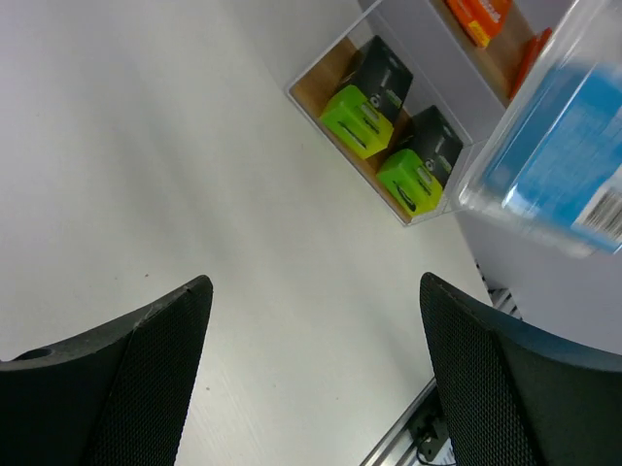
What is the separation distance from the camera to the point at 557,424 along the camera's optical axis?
0.064m

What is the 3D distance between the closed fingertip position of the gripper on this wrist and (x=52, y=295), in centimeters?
31.4

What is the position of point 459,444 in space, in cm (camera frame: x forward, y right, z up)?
(10.9, 4.1, -6.1)

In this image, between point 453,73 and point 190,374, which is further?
point 453,73

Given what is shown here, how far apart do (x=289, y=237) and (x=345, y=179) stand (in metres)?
0.149

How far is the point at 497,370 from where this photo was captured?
0.281 feet

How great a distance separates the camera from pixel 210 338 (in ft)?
1.391

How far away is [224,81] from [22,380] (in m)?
0.513

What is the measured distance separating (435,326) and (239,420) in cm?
36.3

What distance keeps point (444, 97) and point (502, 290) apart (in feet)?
1.391

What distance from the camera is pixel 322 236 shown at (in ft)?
1.795

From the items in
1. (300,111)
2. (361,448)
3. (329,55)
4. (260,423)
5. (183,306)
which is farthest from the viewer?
(329,55)

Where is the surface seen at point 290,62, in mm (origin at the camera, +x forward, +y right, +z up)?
(584, -40, 265)

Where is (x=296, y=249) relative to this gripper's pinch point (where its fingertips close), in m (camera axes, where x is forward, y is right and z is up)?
(0.368, -0.025, -0.001)

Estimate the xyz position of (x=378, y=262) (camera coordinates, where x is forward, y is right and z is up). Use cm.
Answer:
(60.4, 9.8, -4.4)

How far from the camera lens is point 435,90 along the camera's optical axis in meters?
0.668

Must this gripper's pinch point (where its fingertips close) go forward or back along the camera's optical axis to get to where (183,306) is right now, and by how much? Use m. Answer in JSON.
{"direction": "back", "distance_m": 0.031}

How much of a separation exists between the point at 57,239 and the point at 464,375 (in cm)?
38.5

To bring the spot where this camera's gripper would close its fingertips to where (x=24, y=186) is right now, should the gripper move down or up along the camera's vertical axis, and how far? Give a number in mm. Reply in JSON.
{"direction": "up", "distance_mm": 63}

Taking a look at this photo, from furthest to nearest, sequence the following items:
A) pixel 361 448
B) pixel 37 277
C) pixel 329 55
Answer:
pixel 329 55
pixel 361 448
pixel 37 277

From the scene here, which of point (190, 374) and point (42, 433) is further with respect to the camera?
point (190, 374)

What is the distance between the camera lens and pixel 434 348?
0.133m

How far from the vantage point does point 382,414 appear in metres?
0.543

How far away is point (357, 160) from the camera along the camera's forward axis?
0.606 metres

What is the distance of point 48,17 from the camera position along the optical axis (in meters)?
0.396

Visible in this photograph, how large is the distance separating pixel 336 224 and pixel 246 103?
8.39 inches

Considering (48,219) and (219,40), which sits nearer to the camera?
(48,219)
